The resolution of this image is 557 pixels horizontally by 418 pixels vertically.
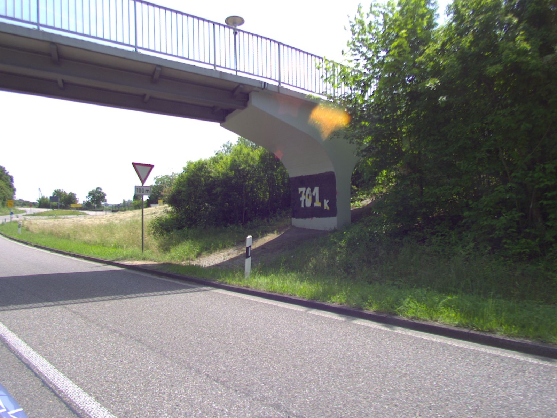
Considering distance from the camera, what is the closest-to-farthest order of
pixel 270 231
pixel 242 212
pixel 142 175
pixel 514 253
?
1. pixel 514 253
2. pixel 142 175
3. pixel 270 231
4. pixel 242 212

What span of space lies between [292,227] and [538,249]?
814 cm

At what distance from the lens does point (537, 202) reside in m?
7.45

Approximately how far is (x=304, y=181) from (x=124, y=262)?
6.82m

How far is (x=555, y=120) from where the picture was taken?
696 cm

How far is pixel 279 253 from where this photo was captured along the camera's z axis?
10654 mm

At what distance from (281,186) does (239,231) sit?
115 inches

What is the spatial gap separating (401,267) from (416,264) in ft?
1.09

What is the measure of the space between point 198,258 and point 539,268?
9.61m

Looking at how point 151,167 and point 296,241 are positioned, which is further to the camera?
point 151,167

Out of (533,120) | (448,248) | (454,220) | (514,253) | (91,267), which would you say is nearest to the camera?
(533,120)

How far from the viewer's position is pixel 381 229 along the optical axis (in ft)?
31.0

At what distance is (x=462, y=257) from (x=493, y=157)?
2.47 meters

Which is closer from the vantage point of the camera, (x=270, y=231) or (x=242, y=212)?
(x=270, y=231)

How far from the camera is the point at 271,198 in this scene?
55.9 ft

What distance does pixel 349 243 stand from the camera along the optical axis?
9.45m

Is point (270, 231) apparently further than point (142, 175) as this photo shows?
Yes

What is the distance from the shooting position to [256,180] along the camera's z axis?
14.8 meters

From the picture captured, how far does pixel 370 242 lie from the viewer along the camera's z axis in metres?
9.31

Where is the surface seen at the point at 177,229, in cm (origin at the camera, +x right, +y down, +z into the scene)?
(-482, 97, 1637)

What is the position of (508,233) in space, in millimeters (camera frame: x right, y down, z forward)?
(4828, 505, 7554)

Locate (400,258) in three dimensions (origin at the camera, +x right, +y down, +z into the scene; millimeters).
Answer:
(2822, 1120, 8194)

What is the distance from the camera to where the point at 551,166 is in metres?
8.36
